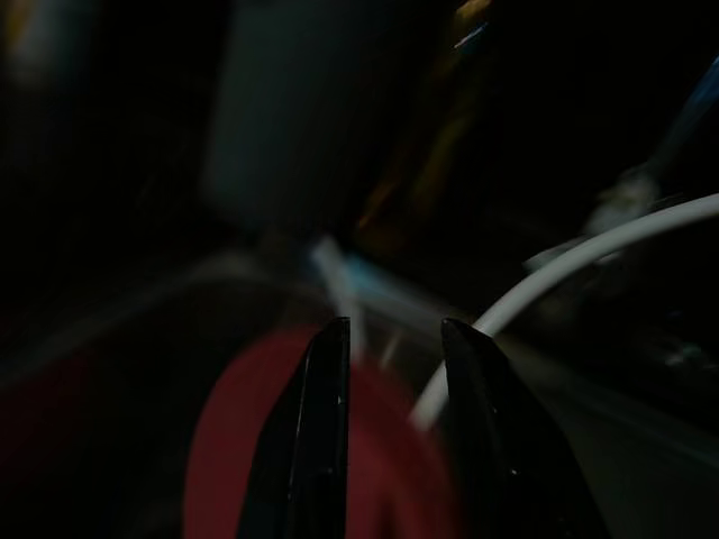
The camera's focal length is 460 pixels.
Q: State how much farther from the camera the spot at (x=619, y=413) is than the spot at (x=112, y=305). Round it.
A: I'd say 8 cm.
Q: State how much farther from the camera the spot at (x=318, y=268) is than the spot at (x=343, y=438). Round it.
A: I'd say 25 cm.
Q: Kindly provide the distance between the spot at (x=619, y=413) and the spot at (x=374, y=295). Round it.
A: Somewhere around 19 cm.
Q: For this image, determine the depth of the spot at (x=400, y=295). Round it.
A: Looks like 33 cm.
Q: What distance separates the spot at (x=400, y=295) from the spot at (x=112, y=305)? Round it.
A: They're about 19 cm apart.
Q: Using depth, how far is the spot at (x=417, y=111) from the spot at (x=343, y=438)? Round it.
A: Approximately 28 cm.
